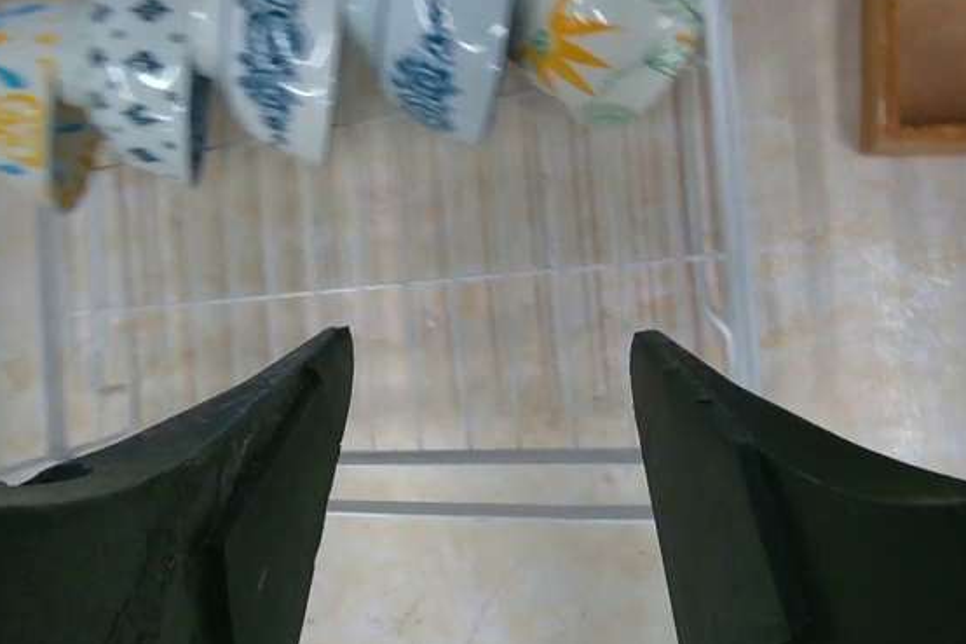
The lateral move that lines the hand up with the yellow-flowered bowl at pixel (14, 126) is twenty-two centimetres to the left.
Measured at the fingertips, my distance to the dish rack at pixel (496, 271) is twenty-two centimetres.
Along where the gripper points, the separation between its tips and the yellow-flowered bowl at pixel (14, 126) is sixteen centimetres.
